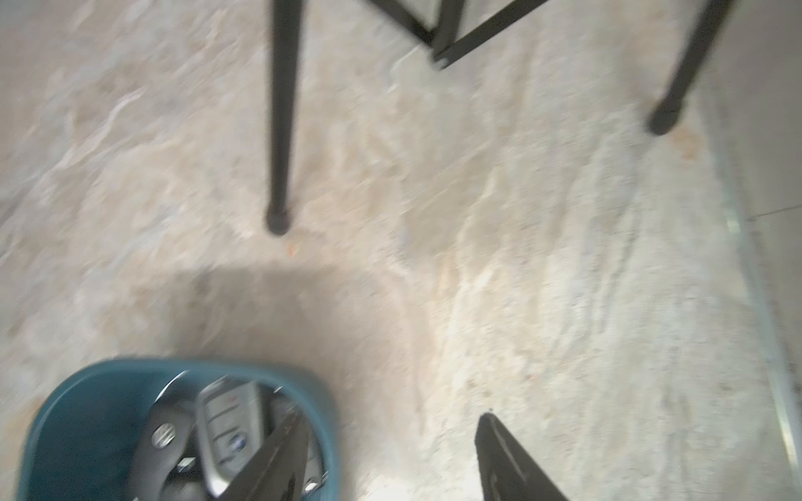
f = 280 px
1. In which lateral direction, left or right, does the music stand at pixel (277, 130) sit relative to the gripper?
[1] left
[2] right
[1] left
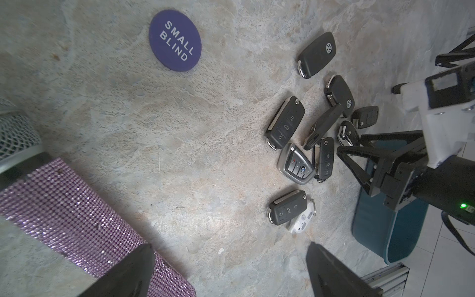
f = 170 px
2. In which lateral direction, left or right, does the purple rhinestone-covered cylinder at pixel (64, 205) sit relative to the gripper?
[1] left
[2] right
[1] left
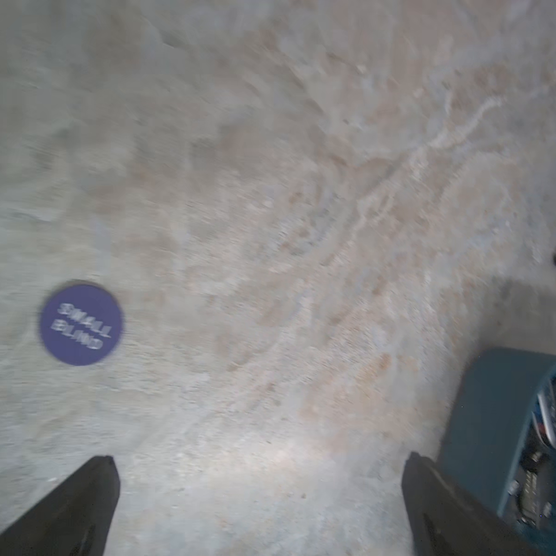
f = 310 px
3. In which lateral direction, left or right, does the purple chip at pixel (81, 324) sit relative to the gripper?
[1] right
[2] left
[2] left
